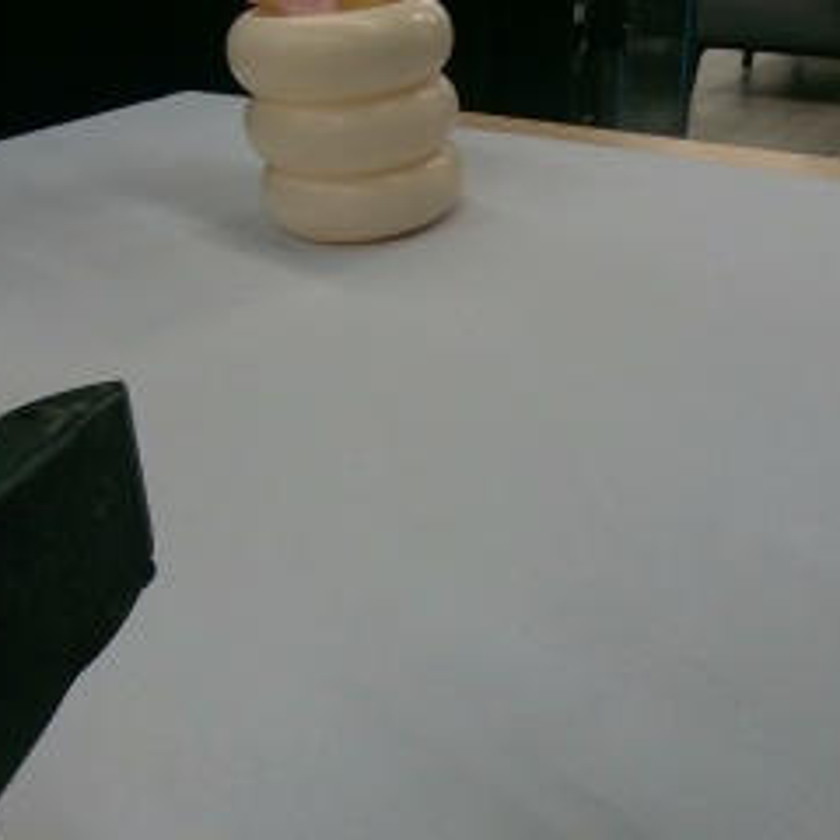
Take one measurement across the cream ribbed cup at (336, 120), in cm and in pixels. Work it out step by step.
Physical size ≈ 9.6 cm
Edges: (246, 120), (456, 120)
Apparent size = 456 - 246 = 210 px
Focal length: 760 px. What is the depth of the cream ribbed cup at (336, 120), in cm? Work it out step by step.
Distance = focal length × physical size / apparent size = 760 × 9.6 / 210 = 34.7 cm
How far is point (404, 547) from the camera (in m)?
0.198
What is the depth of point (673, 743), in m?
0.148
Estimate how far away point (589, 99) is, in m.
1.594
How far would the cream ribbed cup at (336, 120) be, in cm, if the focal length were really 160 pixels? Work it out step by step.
Distance = focal length × physical size / apparent size = 160 × 9.6 / 210 = 7.3 cm
